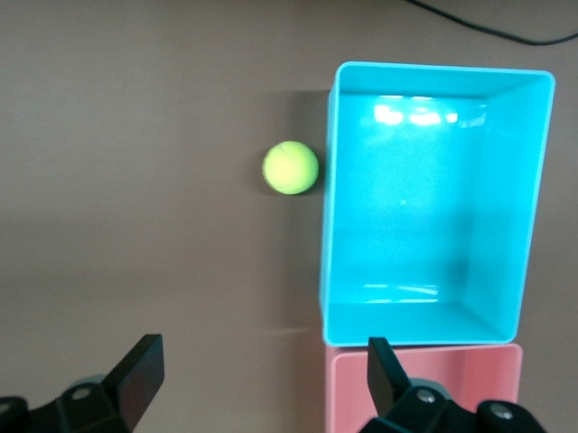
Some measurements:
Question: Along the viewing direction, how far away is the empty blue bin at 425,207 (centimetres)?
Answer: 49.7

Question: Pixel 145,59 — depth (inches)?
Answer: 17.4

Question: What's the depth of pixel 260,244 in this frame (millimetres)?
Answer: 491

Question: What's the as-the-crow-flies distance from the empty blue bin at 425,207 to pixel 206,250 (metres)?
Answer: 0.316

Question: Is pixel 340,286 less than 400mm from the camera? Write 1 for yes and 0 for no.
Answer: 0

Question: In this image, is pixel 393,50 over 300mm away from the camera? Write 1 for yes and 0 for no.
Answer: 1

